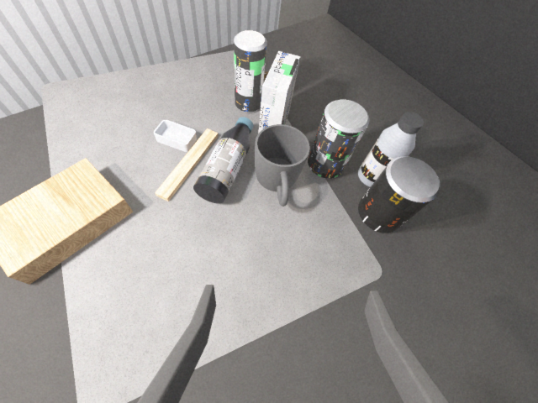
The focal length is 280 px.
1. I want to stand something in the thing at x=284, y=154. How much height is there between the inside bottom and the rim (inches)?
3 inches
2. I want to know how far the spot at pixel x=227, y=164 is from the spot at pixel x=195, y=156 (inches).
3 inches
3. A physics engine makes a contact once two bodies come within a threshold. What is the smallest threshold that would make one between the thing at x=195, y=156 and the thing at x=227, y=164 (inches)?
1 inch
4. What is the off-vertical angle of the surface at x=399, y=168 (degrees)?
90 deg
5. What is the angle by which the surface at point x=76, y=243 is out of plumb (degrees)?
0 deg
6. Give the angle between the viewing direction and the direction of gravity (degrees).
30 deg
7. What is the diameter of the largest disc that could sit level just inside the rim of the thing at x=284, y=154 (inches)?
3 inches
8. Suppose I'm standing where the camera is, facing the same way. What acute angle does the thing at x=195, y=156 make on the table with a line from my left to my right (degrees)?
65 deg
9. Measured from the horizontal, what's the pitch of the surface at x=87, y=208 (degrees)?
0 deg
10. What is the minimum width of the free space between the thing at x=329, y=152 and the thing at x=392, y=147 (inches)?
1 inch
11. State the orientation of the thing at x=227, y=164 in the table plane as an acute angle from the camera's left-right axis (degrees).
72 deg
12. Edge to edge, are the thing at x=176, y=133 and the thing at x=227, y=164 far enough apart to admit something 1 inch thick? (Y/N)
Y
